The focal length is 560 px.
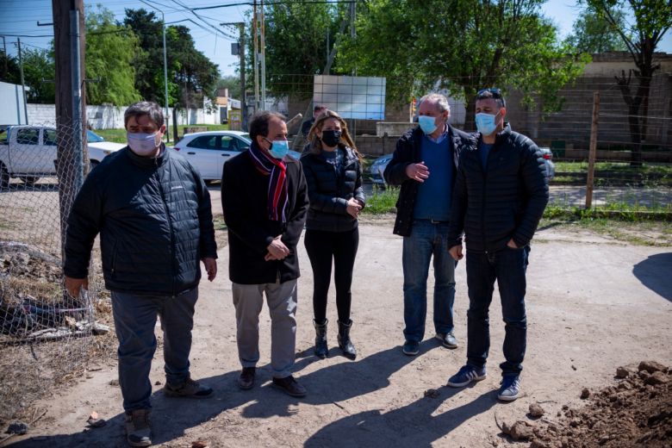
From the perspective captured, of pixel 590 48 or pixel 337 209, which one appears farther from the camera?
pixel 590 48

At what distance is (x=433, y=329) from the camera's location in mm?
5270

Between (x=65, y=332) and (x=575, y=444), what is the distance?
12.8ft

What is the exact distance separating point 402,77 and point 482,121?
526 inches

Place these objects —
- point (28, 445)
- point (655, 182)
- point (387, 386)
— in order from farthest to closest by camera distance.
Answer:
1. point (655, 182)
2. point (387, 386)
3. point (28, 445)

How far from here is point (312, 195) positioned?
14.6 ft

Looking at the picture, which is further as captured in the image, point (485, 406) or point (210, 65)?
point (210, 65)

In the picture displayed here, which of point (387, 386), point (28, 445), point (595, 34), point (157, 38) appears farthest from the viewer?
point (157, 38)

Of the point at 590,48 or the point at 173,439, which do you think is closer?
the point at 173,439

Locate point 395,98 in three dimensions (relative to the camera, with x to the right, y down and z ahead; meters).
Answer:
(1.86, -3.94, 17.73)

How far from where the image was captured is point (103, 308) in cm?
539

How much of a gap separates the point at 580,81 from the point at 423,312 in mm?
25575

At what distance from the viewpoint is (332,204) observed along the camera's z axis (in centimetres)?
437

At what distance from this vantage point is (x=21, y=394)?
378cm

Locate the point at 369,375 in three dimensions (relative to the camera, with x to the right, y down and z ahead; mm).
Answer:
(255, 1163, 4340)

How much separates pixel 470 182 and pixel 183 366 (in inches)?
92.6

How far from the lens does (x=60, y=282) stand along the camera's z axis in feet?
18.0

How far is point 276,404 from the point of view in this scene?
384 cm

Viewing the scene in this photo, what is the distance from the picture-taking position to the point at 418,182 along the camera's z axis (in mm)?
4578

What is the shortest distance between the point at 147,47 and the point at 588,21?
158 feet

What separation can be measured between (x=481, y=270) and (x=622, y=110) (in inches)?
1030

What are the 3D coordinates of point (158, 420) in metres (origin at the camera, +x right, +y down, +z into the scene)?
(-1.13, 1.25, 3.60)

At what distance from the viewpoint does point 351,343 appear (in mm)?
4859
